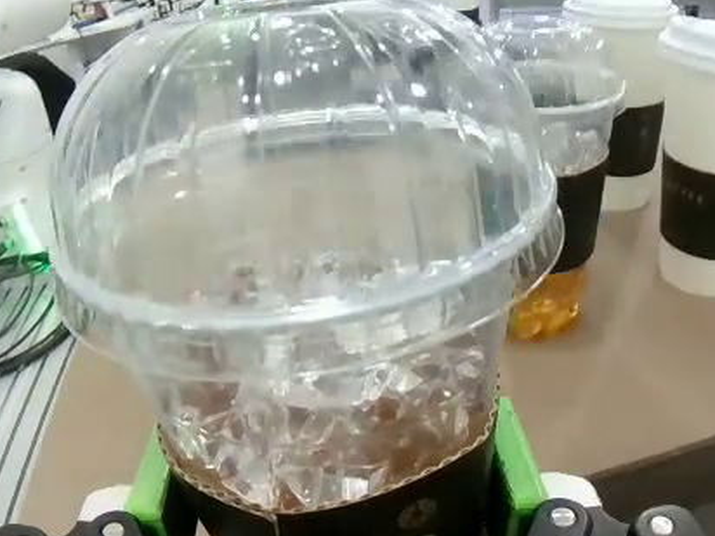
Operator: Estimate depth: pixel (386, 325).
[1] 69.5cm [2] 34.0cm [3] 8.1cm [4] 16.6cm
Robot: 3
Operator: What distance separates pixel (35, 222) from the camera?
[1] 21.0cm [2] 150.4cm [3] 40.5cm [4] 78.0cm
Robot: 4
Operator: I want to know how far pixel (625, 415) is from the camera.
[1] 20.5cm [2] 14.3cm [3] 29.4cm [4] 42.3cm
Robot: 3
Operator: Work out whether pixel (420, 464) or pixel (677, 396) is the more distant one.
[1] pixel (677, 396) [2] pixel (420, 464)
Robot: 1
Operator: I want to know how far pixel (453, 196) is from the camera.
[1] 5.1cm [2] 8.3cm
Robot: 2
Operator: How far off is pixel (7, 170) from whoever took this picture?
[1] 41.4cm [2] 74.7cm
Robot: 2
